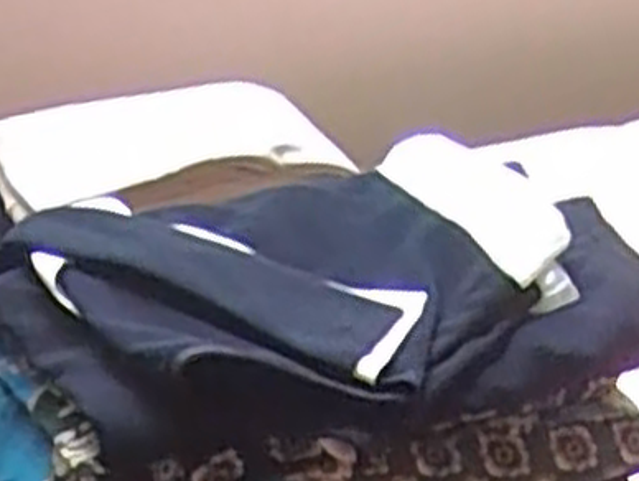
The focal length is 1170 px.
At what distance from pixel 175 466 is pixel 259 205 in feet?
0.657

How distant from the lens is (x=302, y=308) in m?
0.514

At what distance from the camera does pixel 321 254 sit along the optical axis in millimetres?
565

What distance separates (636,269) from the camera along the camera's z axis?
553mm

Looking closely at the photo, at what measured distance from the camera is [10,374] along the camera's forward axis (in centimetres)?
52.6

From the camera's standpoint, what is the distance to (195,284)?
1.682ft

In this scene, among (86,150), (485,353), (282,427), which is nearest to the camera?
(282,427)

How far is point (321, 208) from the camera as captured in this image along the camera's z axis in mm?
612

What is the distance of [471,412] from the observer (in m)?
0.504

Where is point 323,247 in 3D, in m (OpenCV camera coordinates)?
(0.002, 0.004, 0.569)

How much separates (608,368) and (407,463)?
0.099 meters

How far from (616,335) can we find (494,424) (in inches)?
2.58

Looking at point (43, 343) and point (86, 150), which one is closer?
point (43, 343)

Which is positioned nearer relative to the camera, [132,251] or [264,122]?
[132,251]

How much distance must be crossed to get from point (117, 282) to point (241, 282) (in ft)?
0.179

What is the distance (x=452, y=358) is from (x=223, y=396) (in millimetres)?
107

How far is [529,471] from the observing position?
20.26 inches

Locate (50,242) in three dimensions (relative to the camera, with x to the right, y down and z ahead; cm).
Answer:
(-13.0, 0.1, 55.7)

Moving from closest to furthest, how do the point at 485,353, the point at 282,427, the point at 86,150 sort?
the point at 282,427, the point at 485,353, the point at 86,150

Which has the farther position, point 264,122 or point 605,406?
point 264,122

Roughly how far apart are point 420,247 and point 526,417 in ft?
0.319

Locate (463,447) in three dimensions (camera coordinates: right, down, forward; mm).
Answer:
(62, 90, 509)

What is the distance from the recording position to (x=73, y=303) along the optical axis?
1.674 ft
